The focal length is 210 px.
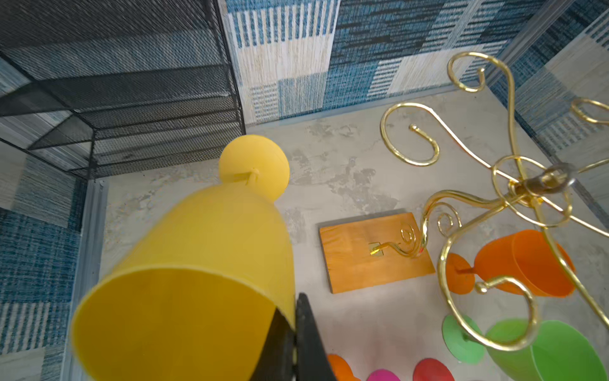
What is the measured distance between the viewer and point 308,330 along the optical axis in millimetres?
71

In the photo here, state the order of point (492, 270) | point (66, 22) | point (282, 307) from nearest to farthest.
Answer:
point (282, 307) < point (66, 22) < point (492, 270)

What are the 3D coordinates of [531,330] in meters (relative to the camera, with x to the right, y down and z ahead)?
(0.123, 0.070, 0.110)

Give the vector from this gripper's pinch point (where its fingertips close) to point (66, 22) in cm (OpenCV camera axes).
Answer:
(-20.9, -19.1, 10.3)

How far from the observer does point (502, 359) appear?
0.942 feet

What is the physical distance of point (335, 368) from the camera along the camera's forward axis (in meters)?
0.369

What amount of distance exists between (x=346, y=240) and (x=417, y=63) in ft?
1.660

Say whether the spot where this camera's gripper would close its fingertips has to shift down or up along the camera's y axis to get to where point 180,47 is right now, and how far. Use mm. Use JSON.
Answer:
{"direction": "up", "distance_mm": 290}

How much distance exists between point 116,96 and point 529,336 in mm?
590

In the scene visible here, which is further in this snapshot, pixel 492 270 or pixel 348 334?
pixel 348 334

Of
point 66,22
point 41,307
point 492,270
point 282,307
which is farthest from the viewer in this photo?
point 41,307

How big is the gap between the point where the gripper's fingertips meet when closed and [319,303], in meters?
0.364

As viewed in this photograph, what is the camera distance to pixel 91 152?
0.442 m

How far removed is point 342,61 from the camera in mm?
521

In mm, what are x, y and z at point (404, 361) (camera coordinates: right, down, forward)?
(201, 296, 380)

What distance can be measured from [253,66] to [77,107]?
0.345 m

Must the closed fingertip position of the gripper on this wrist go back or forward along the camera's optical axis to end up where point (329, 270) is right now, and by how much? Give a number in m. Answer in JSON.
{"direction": "forward", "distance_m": 0.326}

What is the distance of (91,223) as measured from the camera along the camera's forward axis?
485 mm

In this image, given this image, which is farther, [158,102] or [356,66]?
[356,66]

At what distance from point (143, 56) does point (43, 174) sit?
1.058 ft

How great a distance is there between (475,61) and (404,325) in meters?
0.726

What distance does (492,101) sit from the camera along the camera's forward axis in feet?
2.126

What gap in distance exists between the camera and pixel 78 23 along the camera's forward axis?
20.0 cm

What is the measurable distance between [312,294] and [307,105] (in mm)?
452

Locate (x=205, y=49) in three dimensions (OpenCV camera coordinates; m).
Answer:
(-0.166, -0.241, 0.409)

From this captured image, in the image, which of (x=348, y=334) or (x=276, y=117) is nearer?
(x=348, y=334)

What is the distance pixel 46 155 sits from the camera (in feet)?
1.410
